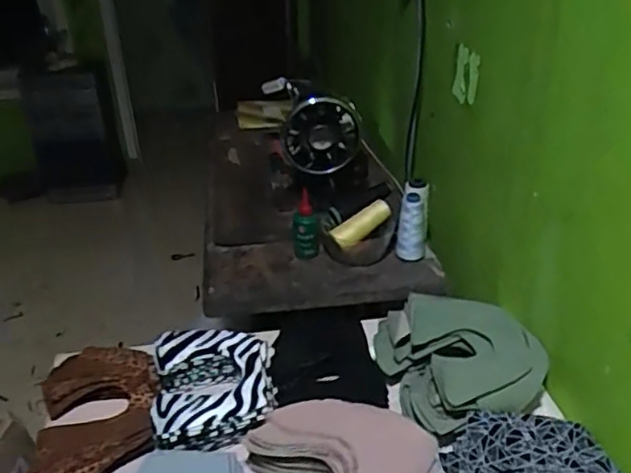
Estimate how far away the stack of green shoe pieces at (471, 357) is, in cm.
72.4
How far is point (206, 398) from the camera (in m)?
0.686
